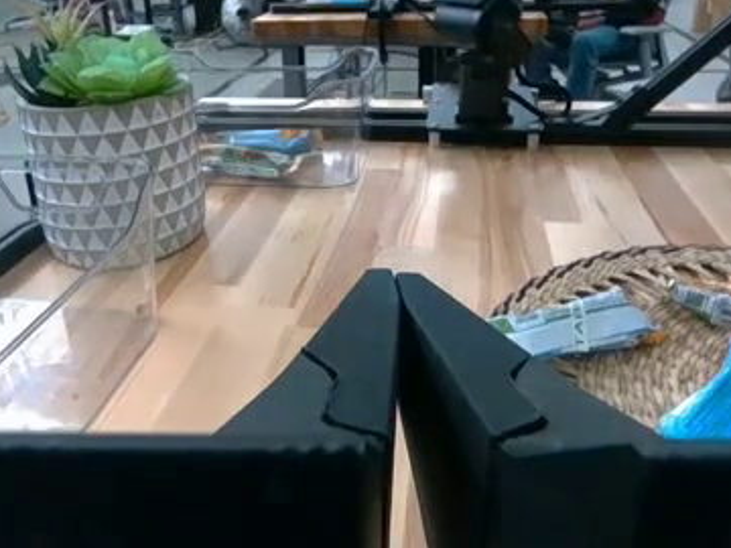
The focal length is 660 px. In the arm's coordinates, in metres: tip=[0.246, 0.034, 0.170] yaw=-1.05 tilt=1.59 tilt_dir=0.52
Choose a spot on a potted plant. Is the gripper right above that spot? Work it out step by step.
Potted plant: at (106, 98)
Where the gripper would land: below the image
Offset right in the image ≈ -0.180 m
Offset up in the image ≈ 0.360 m
Image right, in the arm's axes = (cos(yaw), sin(yaw)) = (cos(-1.05), sin(-1.05)) = (0.498, -0.867)
Image up, in the arm's axes = (-sin(yaw), cos(yaw)) = (0.867, 0.498)
Move = offset right * image right + offset up * image up = -0.180 * (0.498, -0.867) + 0.360 * (0.867, 0.498) = (0.222, 0.335) m
New position = tip + move = (0.246, 0.034) + (0.222, 0.335) = (0.468, 0.369) m
Length of the move = sqrt(0.222^2 + 0.335^2) = 0.402 m
Lined up (within 0.02 m)? 0.402 >= 0.02, so no
